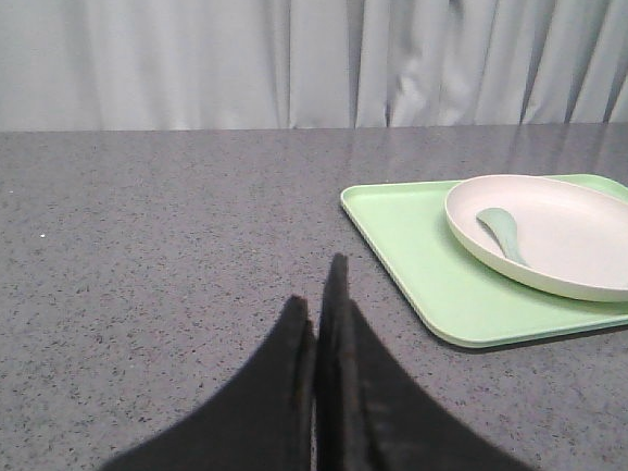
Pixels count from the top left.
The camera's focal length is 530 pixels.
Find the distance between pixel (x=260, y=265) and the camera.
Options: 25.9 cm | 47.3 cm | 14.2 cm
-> 47.3 cm
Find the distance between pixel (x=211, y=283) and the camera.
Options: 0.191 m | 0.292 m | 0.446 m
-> 0.446 m
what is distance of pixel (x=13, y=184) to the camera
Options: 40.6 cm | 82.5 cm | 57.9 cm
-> 57.9 cm
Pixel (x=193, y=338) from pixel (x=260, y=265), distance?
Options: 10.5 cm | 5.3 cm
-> 10.5 cm
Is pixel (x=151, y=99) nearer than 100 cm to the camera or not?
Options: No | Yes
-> Yes
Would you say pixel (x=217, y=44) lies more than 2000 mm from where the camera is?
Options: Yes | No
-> No
